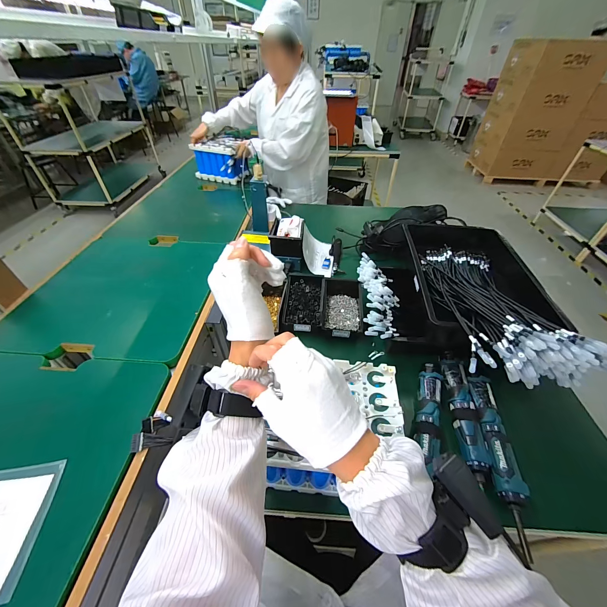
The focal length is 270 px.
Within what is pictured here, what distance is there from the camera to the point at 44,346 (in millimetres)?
620

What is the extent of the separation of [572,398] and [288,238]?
0.79 meters

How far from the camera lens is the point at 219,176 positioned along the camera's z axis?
4.401 ft

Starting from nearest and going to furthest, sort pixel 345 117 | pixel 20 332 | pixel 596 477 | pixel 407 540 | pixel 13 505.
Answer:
pixel 407 540
pixel 13 505
pixel 596 477
pixel 20 332
pixel 345 117

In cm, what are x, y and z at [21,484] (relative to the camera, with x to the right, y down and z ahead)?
(-48.2, 30.8, 46.2)

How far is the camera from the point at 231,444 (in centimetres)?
26.9

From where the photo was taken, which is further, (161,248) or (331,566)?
(161,248)

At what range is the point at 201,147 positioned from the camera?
4.188ft

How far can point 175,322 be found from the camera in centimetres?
76.1

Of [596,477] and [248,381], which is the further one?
[596,477]

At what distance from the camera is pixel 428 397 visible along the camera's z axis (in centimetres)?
57.5

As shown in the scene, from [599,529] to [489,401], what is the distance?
0.25m

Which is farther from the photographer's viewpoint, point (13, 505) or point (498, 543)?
point (13, 505)

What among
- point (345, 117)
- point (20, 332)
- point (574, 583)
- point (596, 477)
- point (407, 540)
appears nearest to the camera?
point (407, 540)

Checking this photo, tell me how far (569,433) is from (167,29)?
1761 mm

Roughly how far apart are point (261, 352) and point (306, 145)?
3.614 ft

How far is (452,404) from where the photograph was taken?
57.3 cm

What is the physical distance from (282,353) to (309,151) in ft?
3.70

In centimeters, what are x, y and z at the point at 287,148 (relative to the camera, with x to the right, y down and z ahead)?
(-6.7, -63.5, 111.0)

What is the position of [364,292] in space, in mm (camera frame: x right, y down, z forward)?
(158, -29, 697)

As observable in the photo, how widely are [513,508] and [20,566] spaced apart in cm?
73.7

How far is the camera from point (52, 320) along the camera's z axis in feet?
2.22

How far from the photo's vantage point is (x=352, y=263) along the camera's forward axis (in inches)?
38.51
